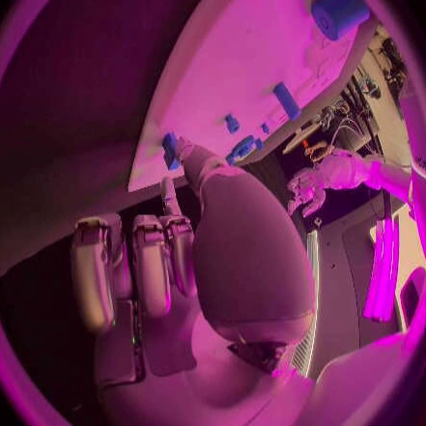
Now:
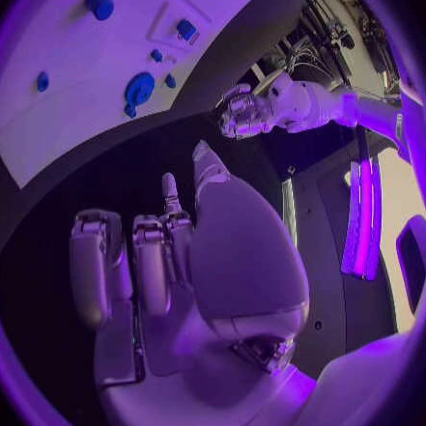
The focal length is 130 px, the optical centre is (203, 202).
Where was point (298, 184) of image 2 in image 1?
[324, 238]
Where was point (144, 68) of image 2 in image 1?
[254, 133]
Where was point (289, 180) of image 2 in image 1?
[315, 231]
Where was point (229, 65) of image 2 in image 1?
[289, 130]
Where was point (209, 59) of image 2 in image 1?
[281, 128]
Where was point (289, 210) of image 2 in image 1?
[313, 259]
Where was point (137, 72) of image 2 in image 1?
[249, 135]
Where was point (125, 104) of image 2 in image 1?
[228, 153]
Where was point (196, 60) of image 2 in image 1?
[276, 129]
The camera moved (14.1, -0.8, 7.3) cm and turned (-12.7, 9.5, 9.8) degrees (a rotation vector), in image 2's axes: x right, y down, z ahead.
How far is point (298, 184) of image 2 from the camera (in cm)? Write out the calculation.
In image 1: (324, 238)
Lens distortion: too large to triangulate
Depth ≈ 205.3 cm
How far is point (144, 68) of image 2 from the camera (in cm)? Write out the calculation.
In image 1: (254, 133)
Lens distortion: too large to triangulate
Depth ≈ 16.1 cm
